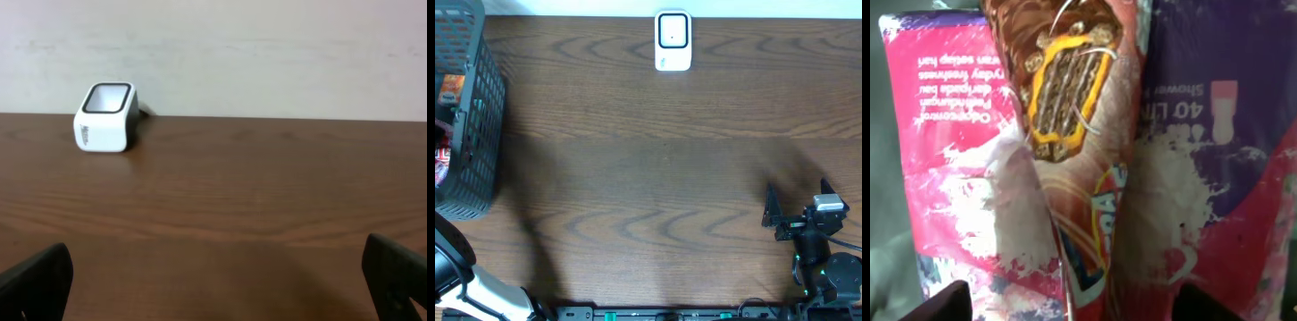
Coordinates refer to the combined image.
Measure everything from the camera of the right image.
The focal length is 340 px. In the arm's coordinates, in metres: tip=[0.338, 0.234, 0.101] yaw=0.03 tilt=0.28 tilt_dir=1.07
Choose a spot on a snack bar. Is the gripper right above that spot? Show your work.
Snack bar: at (1073, 117)
Where the gripper would land: (1067, 301)
Offset right in the picture ≈ 0.001 m
Offset up in the picture ≈ 0.051 m
Picture right, in the arm's axes = (cos(yaw), sin(yaw)) = (cos(0.03), sin(0.03)) = (1.000, 0.030)
Picture up, in the arm's axes = (-sin(yaw), cos(yaw)) = (-0.030, 1.000)
Move = offset right × picture right + offset up × picture up = 0.001 × (1.000, 0.030) + 0.051 × (-0.030, 1.000) = (-0.001, 0.051) m
Target = tip + move = (0.338, 0.234) + (-0.001, 0.051) = (0.337, 0.285) m
Length of the move = √((-0.001)² + 0.051²) = 0.051 m
Lined up (within 0.02 m)? 0.051 ≥ 0.02, so no
